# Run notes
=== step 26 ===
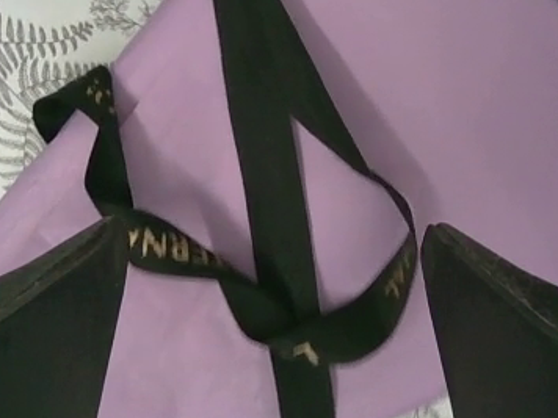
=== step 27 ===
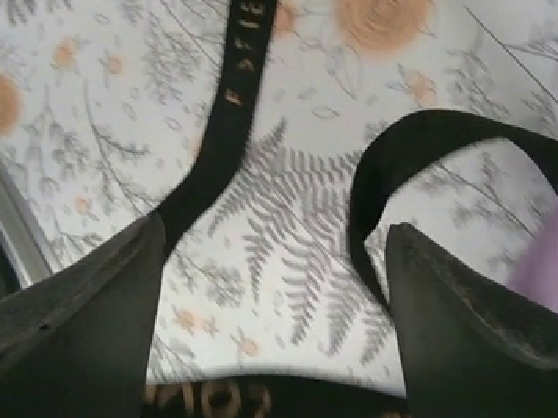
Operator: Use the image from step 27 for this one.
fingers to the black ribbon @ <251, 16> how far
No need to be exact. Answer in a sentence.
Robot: The distance separating the black ribbon @ <251, 16> from the fingertips is 19 centimetres.
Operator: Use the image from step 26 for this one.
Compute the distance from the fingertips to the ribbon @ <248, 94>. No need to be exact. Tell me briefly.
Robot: Measured from the fingertips, the ribbon @ <248, 94> is 11 centimetres away.
